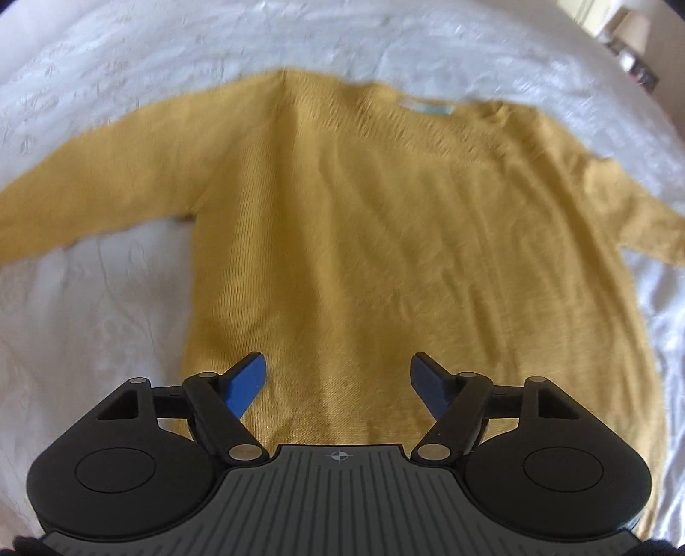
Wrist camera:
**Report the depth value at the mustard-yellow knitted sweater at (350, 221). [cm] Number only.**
19.5

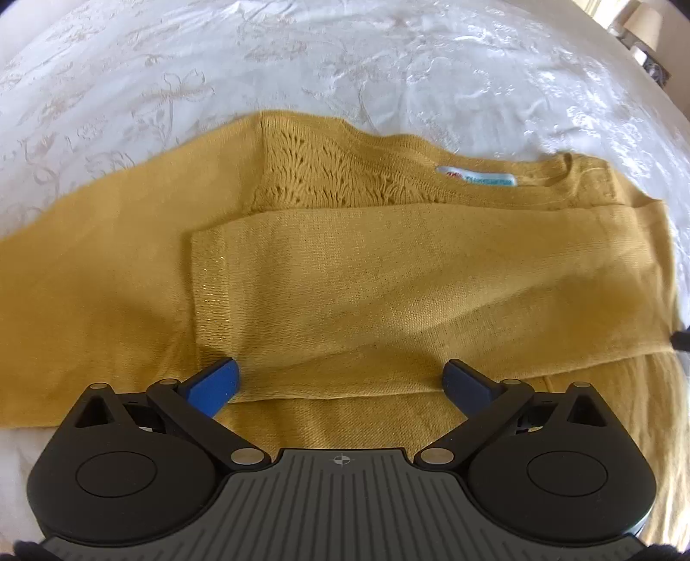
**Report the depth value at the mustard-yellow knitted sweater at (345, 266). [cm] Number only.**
14.7

